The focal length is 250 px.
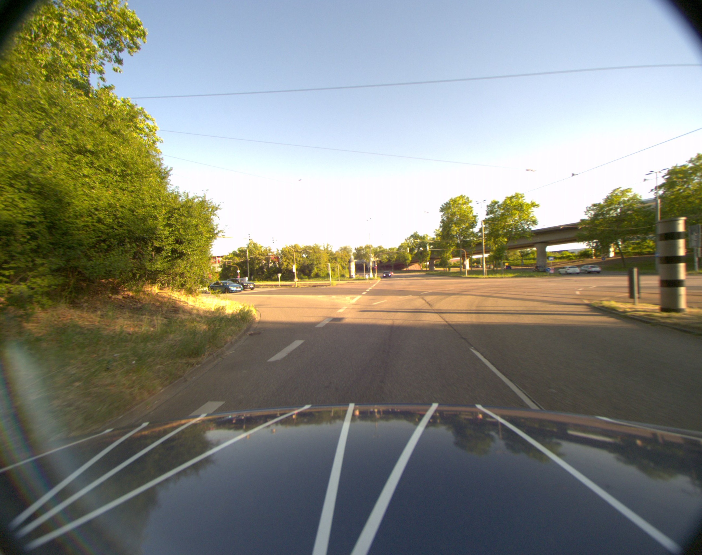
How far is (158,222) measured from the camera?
7.26m

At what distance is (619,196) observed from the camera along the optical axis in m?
49.9

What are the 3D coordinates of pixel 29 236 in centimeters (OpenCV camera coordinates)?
(-605, -82, 462)

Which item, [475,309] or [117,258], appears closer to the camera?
[117,258]

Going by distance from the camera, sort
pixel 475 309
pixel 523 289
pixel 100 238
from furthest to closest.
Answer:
pixel 523 289 → pixel 475 309 → pixel 100 238

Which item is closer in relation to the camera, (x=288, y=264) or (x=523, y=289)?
(x=523, y=289)

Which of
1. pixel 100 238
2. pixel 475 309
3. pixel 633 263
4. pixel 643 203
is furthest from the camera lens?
pixel 633 263

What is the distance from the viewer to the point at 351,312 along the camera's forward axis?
1111 centimetres

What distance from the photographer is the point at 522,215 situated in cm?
4905

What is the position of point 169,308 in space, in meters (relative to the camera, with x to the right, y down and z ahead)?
(-6.73, 1.04, 9.10)

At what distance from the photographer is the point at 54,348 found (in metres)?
4.38

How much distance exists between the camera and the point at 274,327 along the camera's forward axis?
28.7 feet

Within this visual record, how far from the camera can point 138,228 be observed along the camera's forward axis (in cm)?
672

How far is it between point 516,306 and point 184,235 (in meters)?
12.6

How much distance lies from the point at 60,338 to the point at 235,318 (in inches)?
182

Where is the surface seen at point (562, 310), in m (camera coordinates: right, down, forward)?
(7.13, 1.02, 8.37)

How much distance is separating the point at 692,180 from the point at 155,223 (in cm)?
6596

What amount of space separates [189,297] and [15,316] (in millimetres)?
10054

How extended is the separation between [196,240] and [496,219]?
5625cm

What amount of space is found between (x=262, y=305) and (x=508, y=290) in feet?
52.7

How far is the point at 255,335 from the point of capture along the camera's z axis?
7.64 m

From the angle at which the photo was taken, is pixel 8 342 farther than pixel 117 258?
No

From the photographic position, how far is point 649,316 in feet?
20.8
